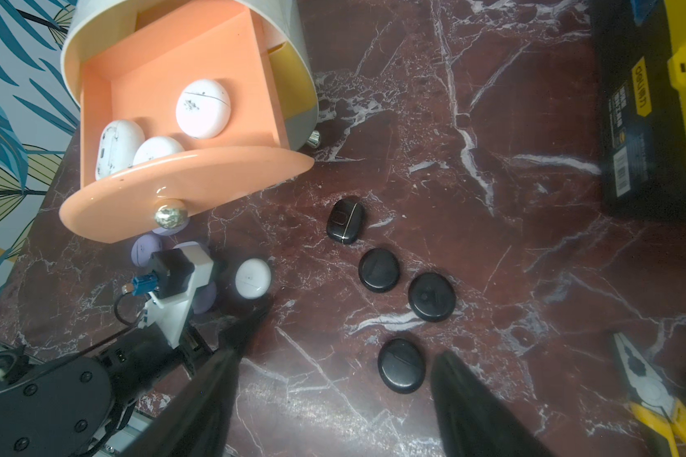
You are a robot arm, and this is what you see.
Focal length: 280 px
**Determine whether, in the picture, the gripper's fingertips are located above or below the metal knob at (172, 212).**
below

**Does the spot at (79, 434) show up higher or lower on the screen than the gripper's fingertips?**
lower

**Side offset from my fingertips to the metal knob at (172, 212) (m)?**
0.118 metres to the left

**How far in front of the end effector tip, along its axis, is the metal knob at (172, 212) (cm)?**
11.7 centimetres

